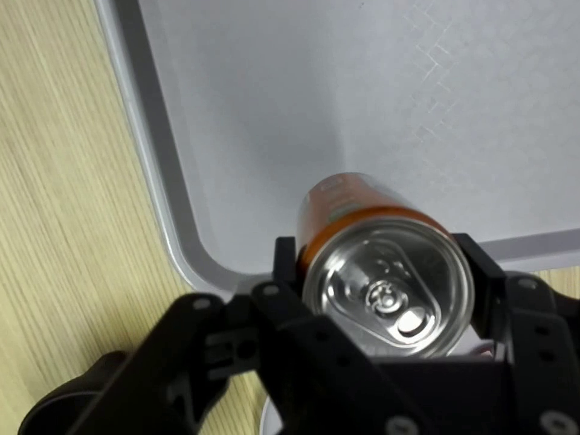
- Relative to the spot at pixel [341, 222], how far back does the spot at pixel [345, 153] sit? Report lengths in centimeters. Answer in a sentence.
- Depth difference is 13.9 cm.
- At what distance from the camera does the spot at pixel [431, 70] appear? Report lengths in centimeters. Tell me briefly.
- Depth: 26.8 cm.
- Distance of the spot at pixel [148, 327] from the lens? Report lengths in centimeters. Tell me briefly.
- Approximately 33.9 cm.
- Along the viewing direction, how far away is the spot at pixel [423, 297]? Report lengths in centimeters. Answer in a sentence.
- It's 14.3 cm away.
